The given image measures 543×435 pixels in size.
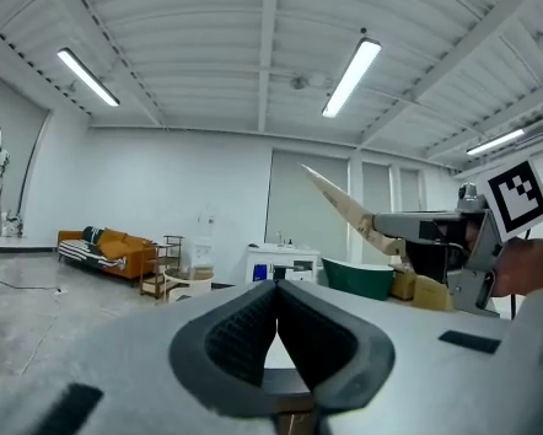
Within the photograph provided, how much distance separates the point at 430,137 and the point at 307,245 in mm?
3268

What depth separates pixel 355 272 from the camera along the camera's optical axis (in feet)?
8.62

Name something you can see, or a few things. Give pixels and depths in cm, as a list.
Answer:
- tube (340,200): 27.0 cm

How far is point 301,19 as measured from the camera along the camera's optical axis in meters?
1.14

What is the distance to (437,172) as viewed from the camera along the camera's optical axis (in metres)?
3.68

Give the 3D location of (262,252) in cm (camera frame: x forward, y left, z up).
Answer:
(265.6, 13.1, -50.2)

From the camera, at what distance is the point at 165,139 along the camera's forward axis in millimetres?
3177

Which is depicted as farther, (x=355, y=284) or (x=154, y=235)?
(x=154, y=235)

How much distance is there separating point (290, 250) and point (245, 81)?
248.9 centimetres

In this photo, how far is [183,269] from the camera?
7.147ft

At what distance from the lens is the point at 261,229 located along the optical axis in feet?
10.77

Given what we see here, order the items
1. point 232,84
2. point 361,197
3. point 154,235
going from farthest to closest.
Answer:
point 361,197
point 154,235
point 232,84

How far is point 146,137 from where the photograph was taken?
3.14 meters

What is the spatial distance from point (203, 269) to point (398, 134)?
4079 millimetres

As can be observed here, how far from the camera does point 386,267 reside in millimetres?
3000

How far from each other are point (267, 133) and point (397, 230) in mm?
3317

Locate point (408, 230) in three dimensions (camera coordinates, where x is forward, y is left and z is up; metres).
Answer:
(0.201, -0.169, -0.021)

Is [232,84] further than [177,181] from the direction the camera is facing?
No
